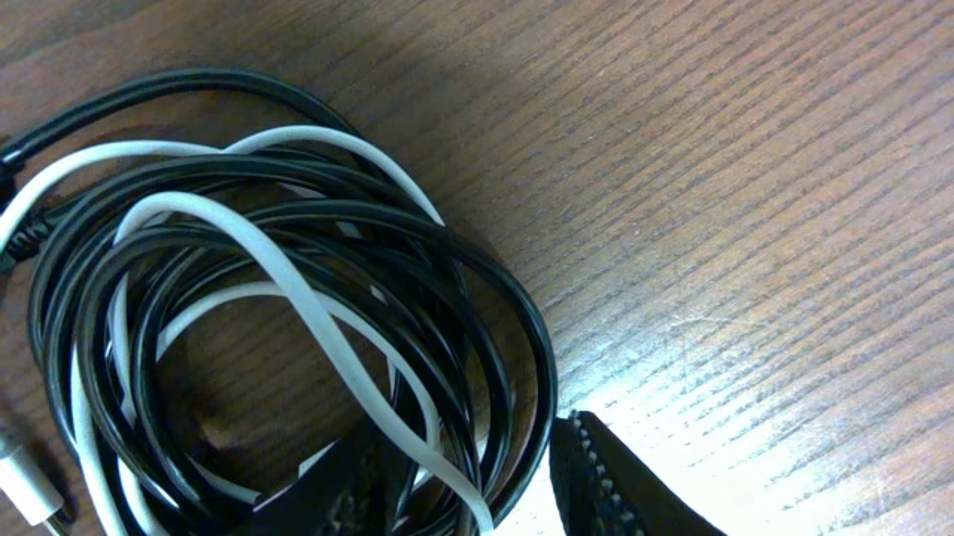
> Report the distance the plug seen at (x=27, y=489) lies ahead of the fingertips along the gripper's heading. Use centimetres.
0.6cm.
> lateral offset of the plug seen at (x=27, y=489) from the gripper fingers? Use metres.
Left: 0.104m.
